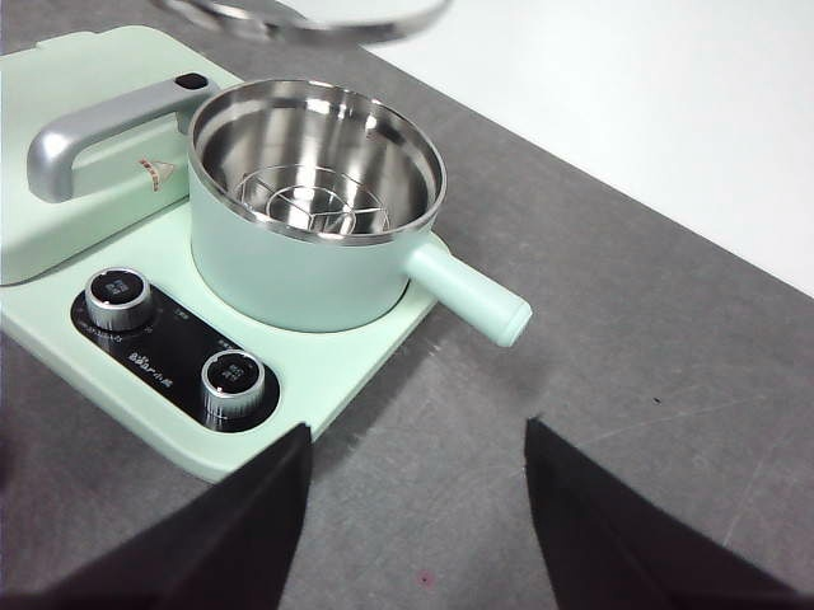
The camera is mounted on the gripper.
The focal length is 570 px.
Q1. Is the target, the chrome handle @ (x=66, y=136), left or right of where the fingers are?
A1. left

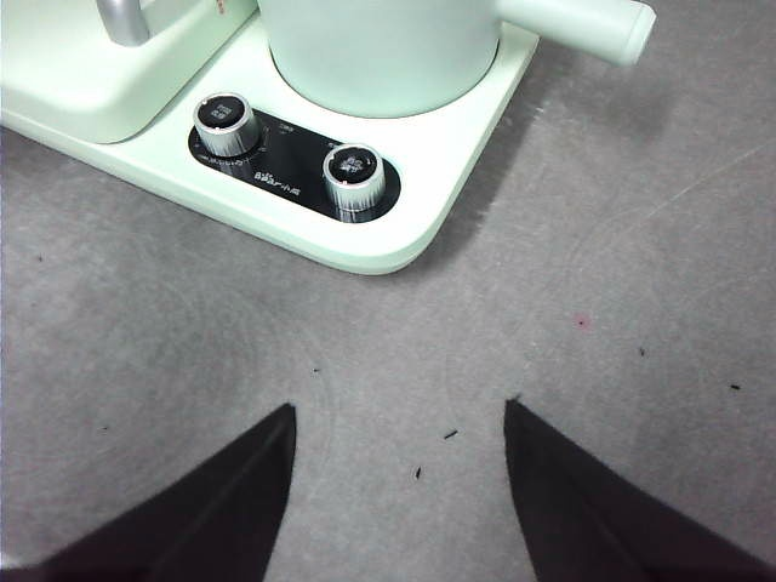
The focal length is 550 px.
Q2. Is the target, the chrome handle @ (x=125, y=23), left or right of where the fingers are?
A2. left

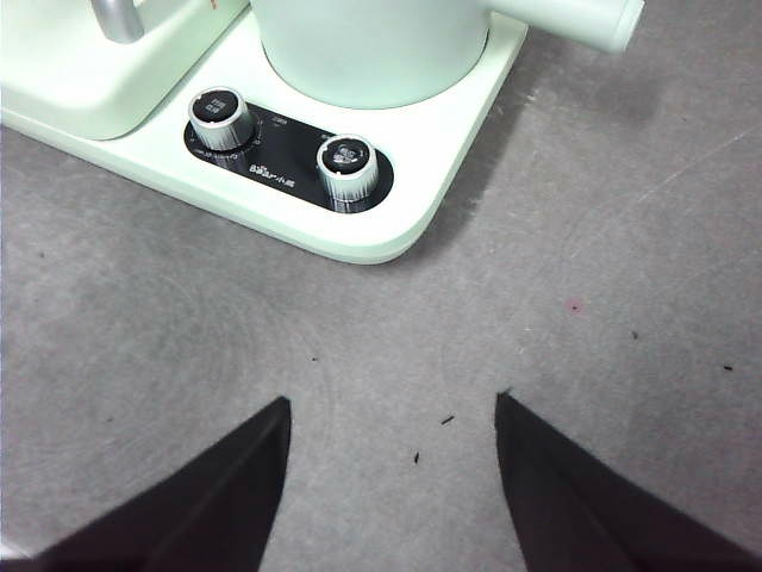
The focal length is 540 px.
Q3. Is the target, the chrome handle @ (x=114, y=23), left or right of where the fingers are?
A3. left

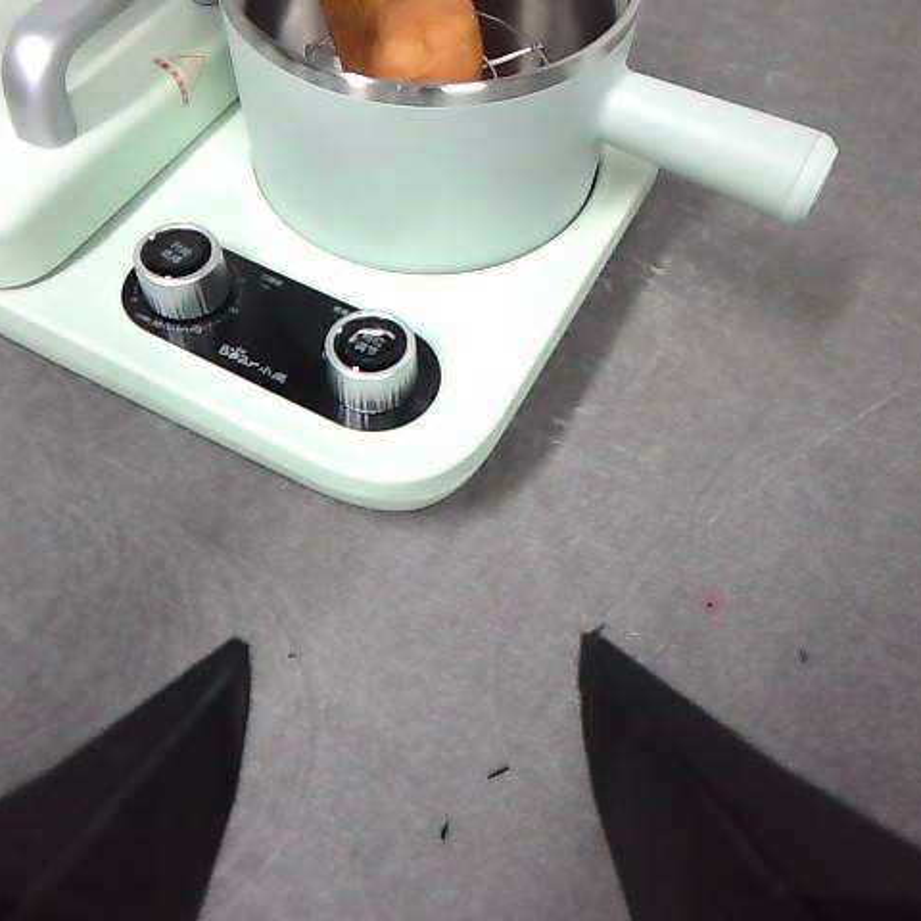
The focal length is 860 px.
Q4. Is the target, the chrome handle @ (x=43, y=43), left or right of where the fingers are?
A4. left

